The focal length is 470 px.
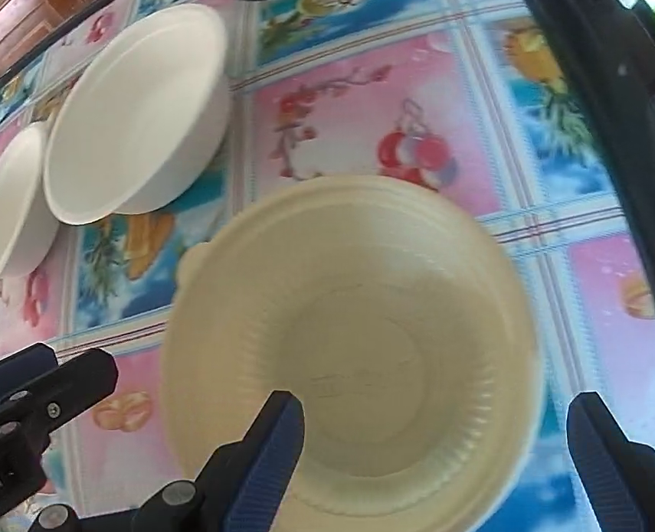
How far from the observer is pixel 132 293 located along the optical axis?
0.874ft

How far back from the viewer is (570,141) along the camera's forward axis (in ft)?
0.643

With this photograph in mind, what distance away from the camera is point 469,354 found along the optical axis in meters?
0.178

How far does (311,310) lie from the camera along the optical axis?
0.216 meters

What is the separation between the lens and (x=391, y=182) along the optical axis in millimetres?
169

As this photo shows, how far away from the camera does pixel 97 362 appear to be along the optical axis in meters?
0.159

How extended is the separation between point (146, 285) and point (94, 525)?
0.658ft

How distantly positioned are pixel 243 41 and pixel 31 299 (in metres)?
0.245

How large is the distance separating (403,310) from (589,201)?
0.316ft

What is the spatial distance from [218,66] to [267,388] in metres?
0.157

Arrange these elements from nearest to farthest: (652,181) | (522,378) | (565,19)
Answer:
(522,378) → (652,181) → (565,19)

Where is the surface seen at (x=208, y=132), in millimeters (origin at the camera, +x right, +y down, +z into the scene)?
(-65, -69, 238)

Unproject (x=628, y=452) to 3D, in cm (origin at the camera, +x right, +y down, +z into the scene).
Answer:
(5.8, 3.8, 7.4)

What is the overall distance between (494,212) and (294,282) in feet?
0.308

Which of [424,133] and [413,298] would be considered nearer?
[413,298]

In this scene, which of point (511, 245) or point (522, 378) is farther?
point (511, 245)

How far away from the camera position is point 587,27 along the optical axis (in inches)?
8.15

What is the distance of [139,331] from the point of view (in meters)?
0.255

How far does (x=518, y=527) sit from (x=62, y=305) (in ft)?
0.989

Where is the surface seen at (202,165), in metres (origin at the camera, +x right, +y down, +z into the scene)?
(-0.072, -0.055, 0.256)

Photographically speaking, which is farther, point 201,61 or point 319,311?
point 201,61

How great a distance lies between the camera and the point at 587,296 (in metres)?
0.171

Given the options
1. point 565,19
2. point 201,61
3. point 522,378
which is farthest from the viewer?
point 201,61
